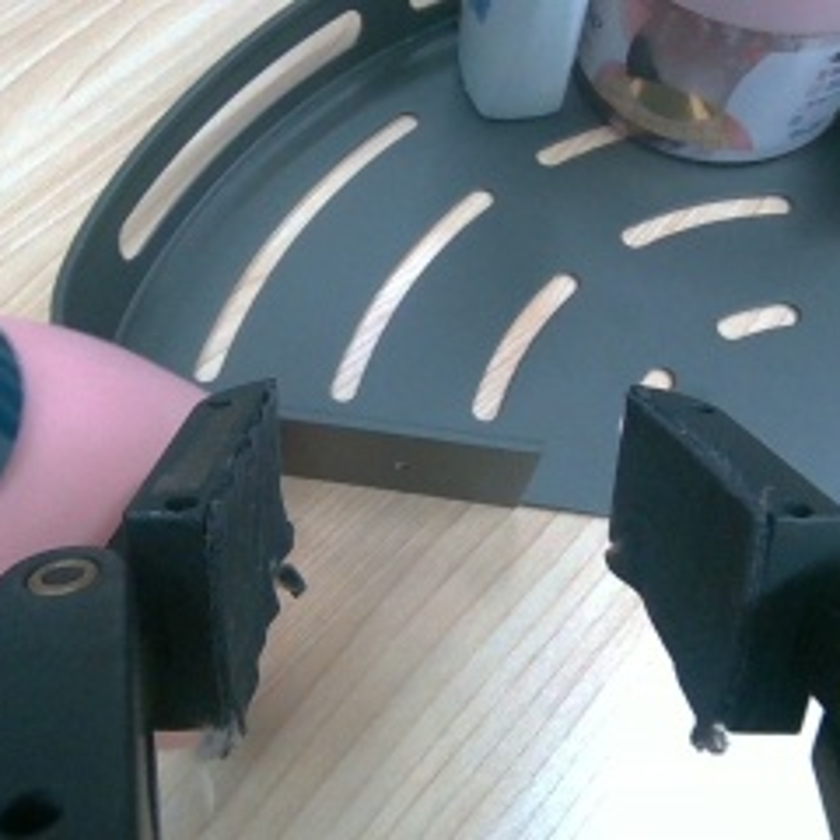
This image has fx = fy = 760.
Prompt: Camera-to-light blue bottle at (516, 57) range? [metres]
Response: ~0.229 m

